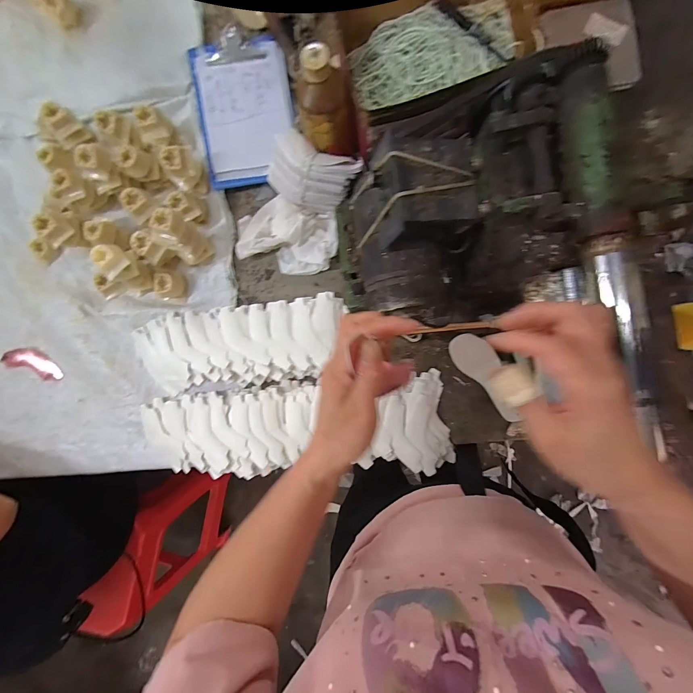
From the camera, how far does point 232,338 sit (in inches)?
20.31

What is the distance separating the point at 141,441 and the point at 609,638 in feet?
2.014

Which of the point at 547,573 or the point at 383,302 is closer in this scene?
the point at 547,573

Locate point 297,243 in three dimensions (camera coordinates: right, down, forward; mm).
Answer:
(-79, -165, 511)

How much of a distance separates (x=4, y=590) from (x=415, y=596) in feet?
2.065

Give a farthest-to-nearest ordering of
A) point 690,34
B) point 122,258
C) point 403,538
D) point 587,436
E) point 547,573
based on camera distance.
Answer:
point 690,34 > point 122,258 > point 403,538 > point 547,573 > point 587,436

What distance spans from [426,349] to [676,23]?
1.719 meters

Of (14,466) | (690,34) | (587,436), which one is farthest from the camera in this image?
(690,34)

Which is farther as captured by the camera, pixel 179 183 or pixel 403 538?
pixel 179 183

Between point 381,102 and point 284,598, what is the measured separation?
22.10 inches

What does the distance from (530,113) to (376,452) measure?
43.9 cm

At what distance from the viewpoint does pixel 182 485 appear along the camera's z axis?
890 millimetres

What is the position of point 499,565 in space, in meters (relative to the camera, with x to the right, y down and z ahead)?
(0.109, 0.156, 0.229)

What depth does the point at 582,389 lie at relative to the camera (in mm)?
183

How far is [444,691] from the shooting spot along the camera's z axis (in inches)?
6.03

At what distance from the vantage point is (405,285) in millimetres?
354

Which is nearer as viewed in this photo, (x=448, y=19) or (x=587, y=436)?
(x=587, y=436)

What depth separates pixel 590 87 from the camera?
257 millimetres

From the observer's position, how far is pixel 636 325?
0.246 metres

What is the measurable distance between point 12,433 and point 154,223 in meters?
0.470

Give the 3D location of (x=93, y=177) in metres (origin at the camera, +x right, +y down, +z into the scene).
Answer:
(-0.398, -0.266, 0.505)

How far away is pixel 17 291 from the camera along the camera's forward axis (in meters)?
0.553

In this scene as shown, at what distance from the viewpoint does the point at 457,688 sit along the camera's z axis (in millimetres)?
154
